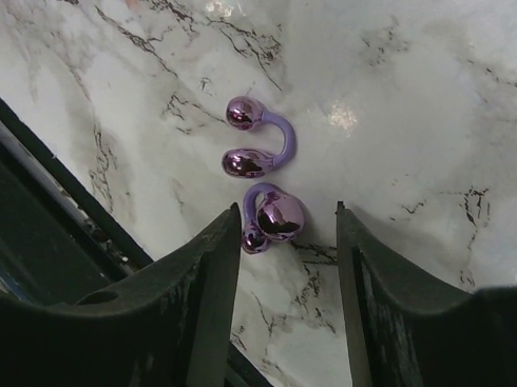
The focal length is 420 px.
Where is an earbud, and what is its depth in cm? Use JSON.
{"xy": [276, 220], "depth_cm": 15.1}
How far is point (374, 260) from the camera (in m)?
0.095
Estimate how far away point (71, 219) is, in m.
0.220
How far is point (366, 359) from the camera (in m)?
0.081
